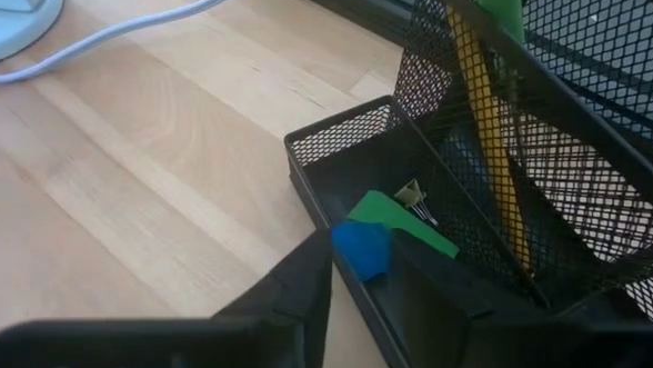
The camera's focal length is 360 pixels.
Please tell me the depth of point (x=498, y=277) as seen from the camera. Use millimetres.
136
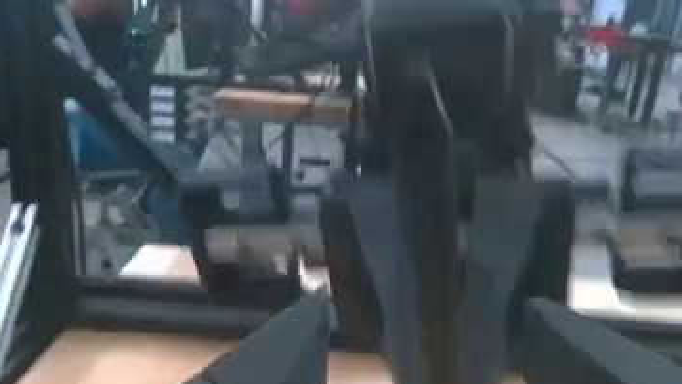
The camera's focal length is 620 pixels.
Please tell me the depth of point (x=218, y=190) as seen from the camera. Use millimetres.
227
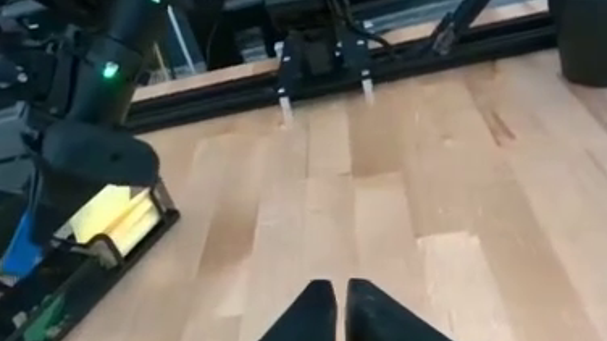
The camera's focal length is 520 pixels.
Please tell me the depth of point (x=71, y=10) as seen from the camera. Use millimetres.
330
